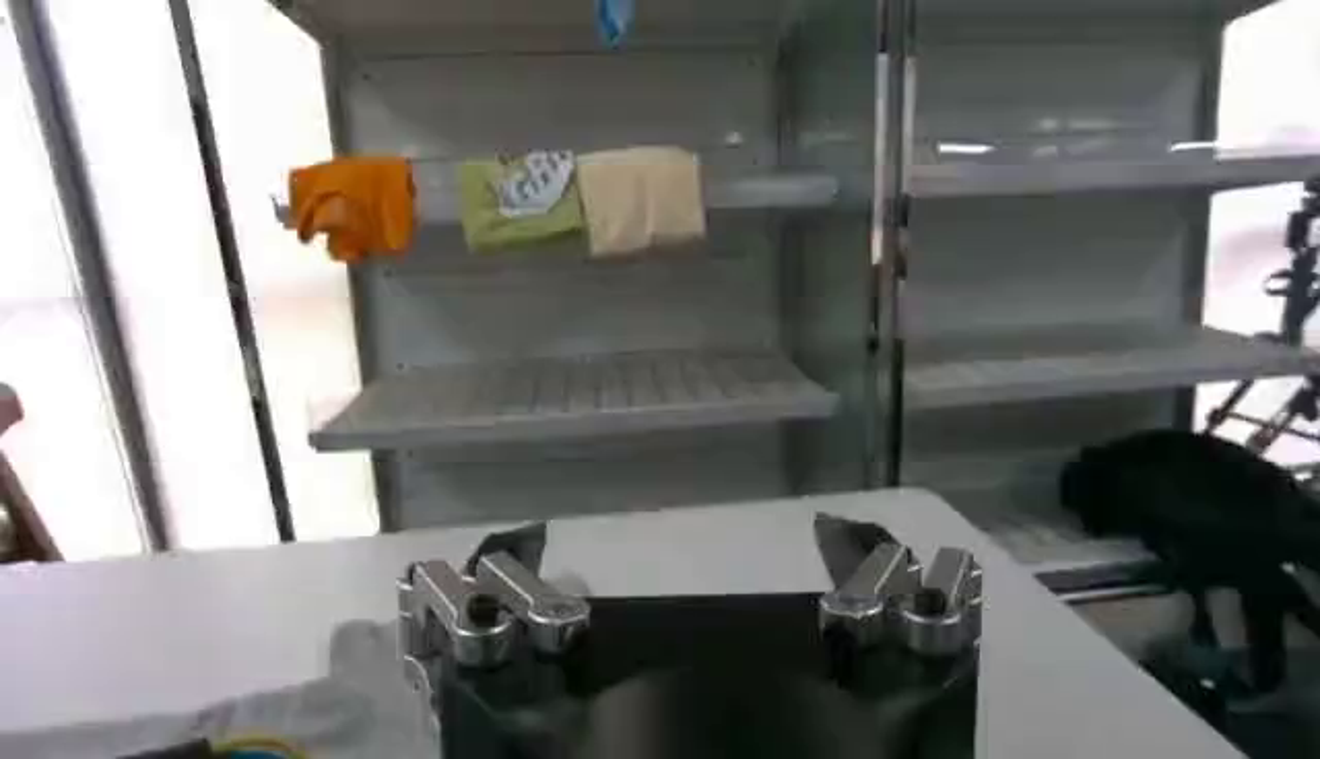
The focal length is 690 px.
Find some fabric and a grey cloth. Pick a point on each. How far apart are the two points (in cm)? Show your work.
Fabric: at (351, 192), depth ≈ 103.8 cm
Grey cloth: at (351, 714), depth ≈ 39.8 cm
Gap in the image plane ≈ 57.6 cm
Depth gap = 103.8 - 39.8 = 64.0 cm
Straight-line distance = sqrt(gap in the image plane^2 + depth gap^2) = sqrt(57.6^2 + 64.0^2) = 86.1 cm
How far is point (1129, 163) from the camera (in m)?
1.175
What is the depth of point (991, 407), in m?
1.612
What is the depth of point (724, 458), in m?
1.580
